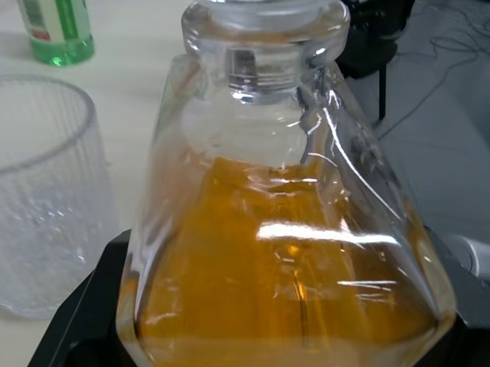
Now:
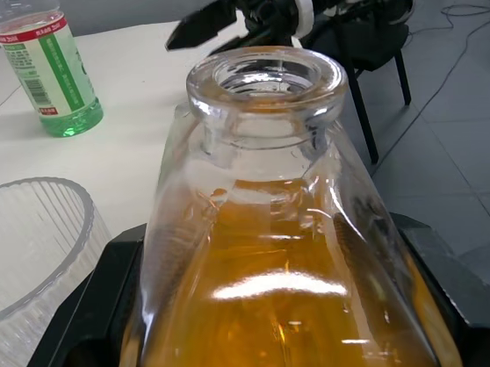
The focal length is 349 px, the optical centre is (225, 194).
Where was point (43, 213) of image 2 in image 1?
[40, 114]
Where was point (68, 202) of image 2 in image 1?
[67, 107]
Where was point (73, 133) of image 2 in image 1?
[60, 63]
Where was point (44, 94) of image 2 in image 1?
[40, 16]
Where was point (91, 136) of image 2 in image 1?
[79, 72]
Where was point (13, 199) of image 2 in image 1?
[15, 94]
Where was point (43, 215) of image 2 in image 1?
[40, 115]
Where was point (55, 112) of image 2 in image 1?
[48, 37]
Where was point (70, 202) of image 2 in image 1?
[69, 108]
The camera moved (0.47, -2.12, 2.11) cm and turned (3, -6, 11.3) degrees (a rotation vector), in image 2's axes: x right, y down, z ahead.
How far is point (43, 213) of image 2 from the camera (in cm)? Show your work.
Same point in image 1: (40, 114)
Lens distortion: small
Corrected for the turn = (40, 114) rotated by (-3, 6, -11.3) degrees = (76, 168)
Shift in y = 168 − 213 = -45 px
Pixels from centre = 168 − 194 = -26 px
Depth = (focal length × move down − pixels from centre × move ahead) / shift = (349 × (-2.12) − (-26) × 2.11) / (-45) = (-739.88 − (-54.86)) / (-45) = -685.02 / (-45) = 15.2 cm
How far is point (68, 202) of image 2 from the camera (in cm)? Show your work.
Same point in image 1: (67, 107)
Lens distortion: small
Corrected for the turn = (67, 107) rotated by (-3, 6, -11.3) degrees = (99, 157)
Shift in y = 157 − 202 = -45 px
Pixels from centre = 157 − 194 = -37 px
Depth = (focal length × move down − pixels from centre × move ahead) / shift = (349 × (-2.12) − (-37) × 2.11) / (-45) = (-739.88 − (-78.07)) / (-45) = -661.81 / (-45) = 14.7 cm
